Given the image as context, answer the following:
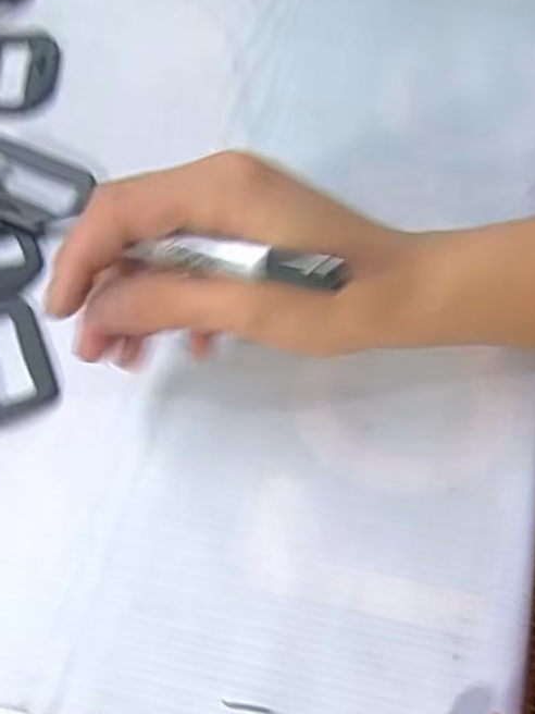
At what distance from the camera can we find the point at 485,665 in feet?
0.745

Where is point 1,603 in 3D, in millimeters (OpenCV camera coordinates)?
(-102, 95, 259)

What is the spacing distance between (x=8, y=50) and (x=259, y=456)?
287 mm

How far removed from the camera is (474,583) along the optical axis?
245 millimetres

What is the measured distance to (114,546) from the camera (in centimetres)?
26.7

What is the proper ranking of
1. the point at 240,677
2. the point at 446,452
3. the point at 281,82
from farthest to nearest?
1. the point at 281,82
2. the point at 446,452
3. the point at 240,677

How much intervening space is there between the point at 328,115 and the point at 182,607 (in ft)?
0.842

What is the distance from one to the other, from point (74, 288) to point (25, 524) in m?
0.098

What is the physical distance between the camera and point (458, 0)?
41.9 centimetres

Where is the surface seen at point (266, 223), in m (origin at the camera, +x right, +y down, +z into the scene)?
(0.001, -0.039, 0.240)

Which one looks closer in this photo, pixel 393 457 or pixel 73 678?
pixel 73 678

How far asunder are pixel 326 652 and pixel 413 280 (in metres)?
0.133

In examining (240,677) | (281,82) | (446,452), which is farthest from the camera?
(281,82)

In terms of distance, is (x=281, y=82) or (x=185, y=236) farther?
(x=281, y=82)

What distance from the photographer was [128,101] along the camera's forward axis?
1.345 feet

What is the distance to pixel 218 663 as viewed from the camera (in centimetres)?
23.7

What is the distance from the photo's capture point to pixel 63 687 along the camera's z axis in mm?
237

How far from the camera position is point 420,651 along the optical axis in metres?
0.232

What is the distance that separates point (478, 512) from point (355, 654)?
7.5 centimetres

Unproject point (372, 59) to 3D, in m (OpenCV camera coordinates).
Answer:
(0.056, -0.145, 0.401)

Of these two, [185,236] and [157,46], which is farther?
[157,46]

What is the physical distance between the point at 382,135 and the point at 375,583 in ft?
0.749

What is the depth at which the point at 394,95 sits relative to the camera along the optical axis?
38.9cm
